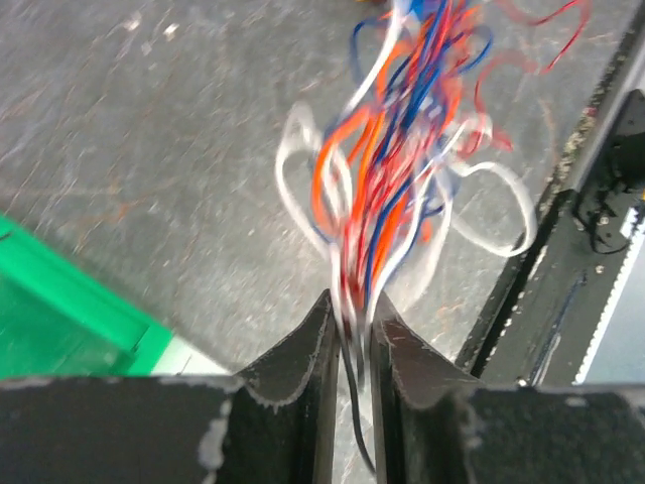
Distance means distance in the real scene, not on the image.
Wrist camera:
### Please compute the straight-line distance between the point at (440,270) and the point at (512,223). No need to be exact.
I get 10 centimetres.

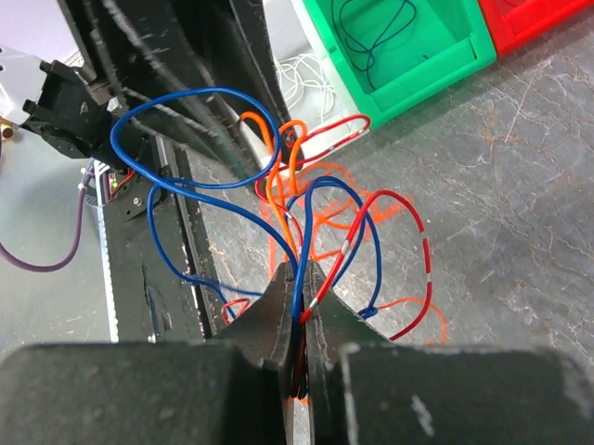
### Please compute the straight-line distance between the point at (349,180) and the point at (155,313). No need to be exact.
I get 26 centimetres.

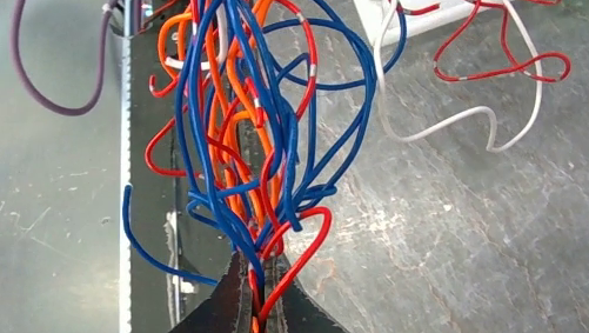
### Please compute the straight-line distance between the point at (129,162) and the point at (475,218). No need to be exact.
I get 31 centimetres.

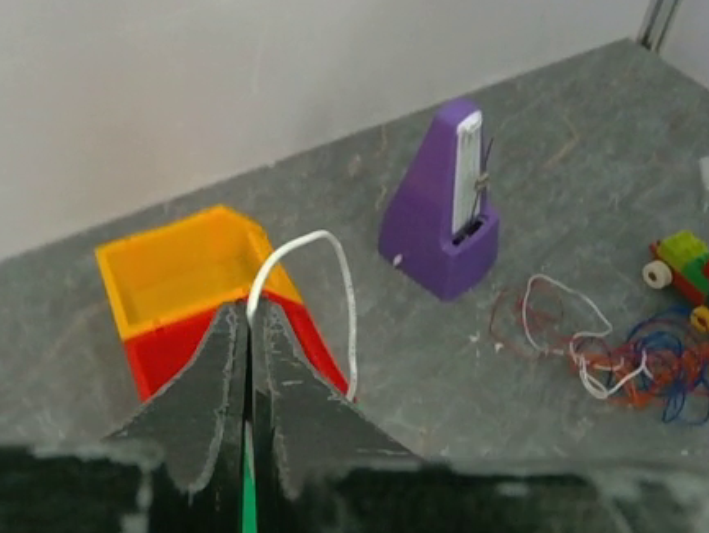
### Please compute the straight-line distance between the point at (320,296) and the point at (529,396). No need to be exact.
I get 23 centimetres.

